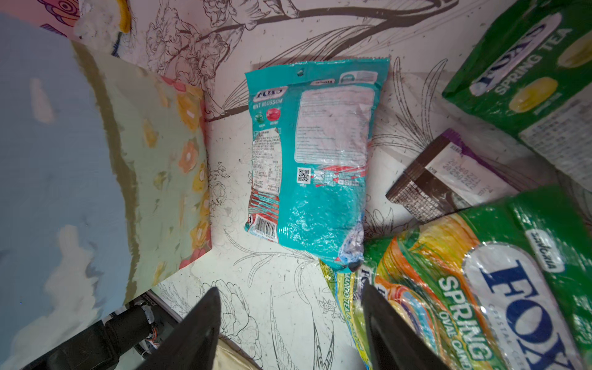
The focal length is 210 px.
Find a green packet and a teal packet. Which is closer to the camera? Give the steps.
Green packet: pixel (521, 82), depth ≈ 11.2 cm
Teal packet: pixel (313, 102), depth ≈ 17.2 cm
Comparison: 11.2 < 17.2
Answer: green packet
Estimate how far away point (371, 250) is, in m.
0.171
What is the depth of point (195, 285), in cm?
34.0
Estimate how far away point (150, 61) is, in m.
0.325
